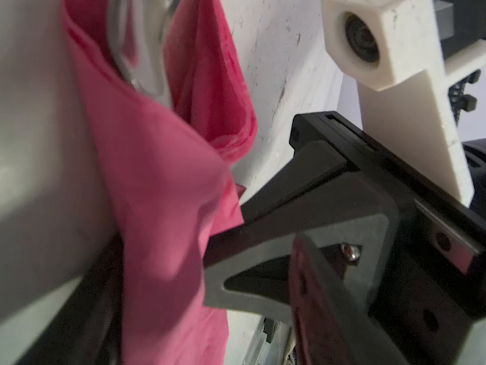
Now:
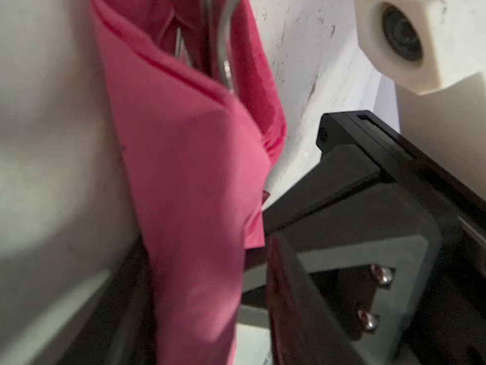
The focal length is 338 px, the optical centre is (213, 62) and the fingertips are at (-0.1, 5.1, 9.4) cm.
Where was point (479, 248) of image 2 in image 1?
[431, 223]
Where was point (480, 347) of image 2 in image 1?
[434, 309]
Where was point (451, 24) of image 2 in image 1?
[401, 30]
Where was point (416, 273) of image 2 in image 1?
[380, 249]
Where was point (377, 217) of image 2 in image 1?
[346, 200]
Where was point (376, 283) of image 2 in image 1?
[346, 260]
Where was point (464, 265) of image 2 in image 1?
[419, 240]
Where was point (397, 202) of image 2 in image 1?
[362, 187]
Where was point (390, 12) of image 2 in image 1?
[351, 20]
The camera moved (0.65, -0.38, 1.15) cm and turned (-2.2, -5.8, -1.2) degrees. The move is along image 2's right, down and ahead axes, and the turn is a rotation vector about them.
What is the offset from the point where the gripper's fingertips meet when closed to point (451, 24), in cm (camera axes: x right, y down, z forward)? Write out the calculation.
Same point in image 1: (401, 30)
Lens distortion: small
Without the rotation = (401, 30) rotated by (2.2, 5.8, 1.2) degrees = (450, 19)
Disparity in y = 19 - 24 = -5 px, too small to triangulate
Estimated depth ~ 8.5 cm
Right of the camera = (x - centre x) * depth / focal length = (451 - 213) * 8.5 / 338 = 6.0 cm
Down from the camera = (y - centre y) * depth / focal length = (24 - 62) * 8.5 / 338 = -1.0 cm
Offset = (right, down, depth) - fingertips = (6.0, -1.0, 8.5) - (-0.1, 5.1, 9.4) = (6.1, -6.1, -0.9) cm
Is that point where the fingertips would close? no
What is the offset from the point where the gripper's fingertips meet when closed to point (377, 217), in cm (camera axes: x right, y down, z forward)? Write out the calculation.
Same point in image 1: (346, 200)
Lens distortion: small
Without the rotation = (346, 200) rotated by (2.2, 5.8, 1.2) degrees = (382, 194)
Disparity in y = 194 - 217 = -23 px
Pixels from centre = 194 - 62 = 132 px
Depth = (focal length * move down - pixels from centre * move ahead) / disparity = (338 * (-0.38) - 132 * 1.15) / (-23) = (-128.44 - 151.8) / (-23) = -280.24 / (-23) = 12.2 cm
Right of the camera ~ 6.0 cm
Down from the camera ~ 5.2 cm
Offset = (right, down, depth) - fingertips = (6.0, 5.2, 12.2) - (-0.1, 5.1, 9.4) = (6.1, 0.1, 2.8) cm
Is that point where the fingertips would close? no
